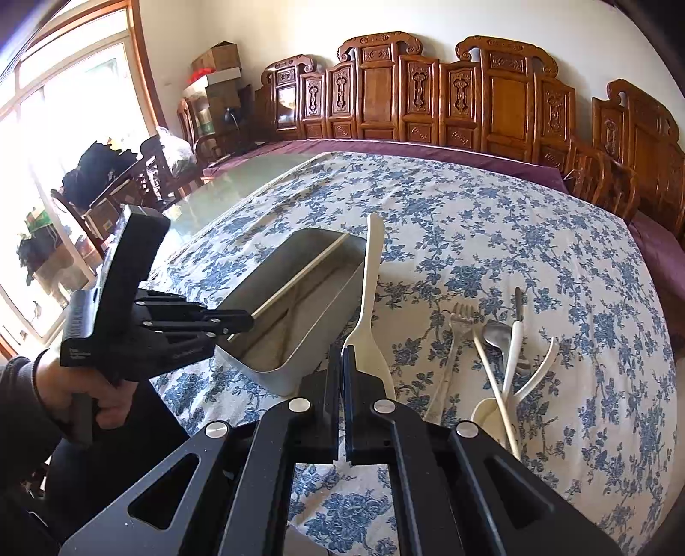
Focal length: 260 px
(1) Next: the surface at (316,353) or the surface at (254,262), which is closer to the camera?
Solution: the surface at (316,353)
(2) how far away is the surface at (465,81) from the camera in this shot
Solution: 880 mm
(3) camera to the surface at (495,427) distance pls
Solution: 177 mm
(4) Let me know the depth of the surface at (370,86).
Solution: 1161 mm
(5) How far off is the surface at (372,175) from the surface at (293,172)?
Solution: 244 mm
